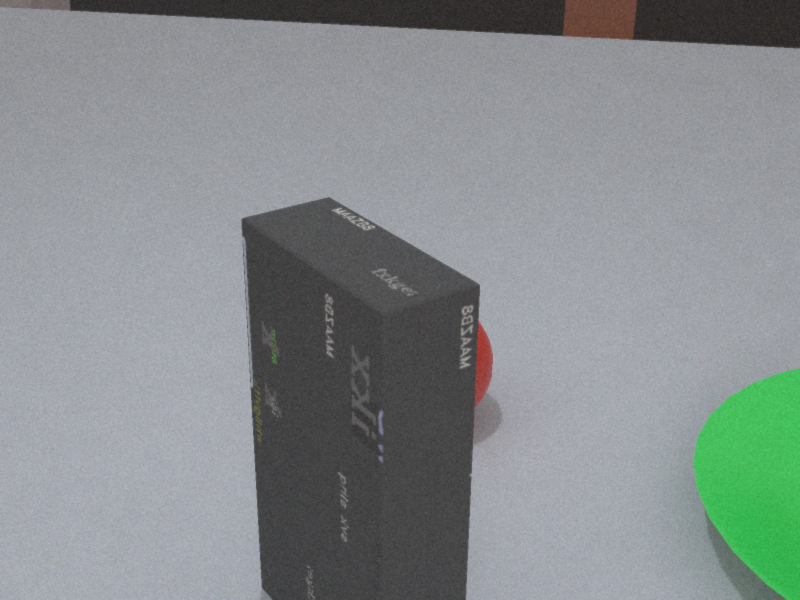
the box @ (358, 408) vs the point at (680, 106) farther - The point at (680, 106).
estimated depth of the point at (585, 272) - 776 millimeters.
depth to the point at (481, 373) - 581 millimeters.
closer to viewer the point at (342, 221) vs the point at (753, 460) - The point at (342, 221).
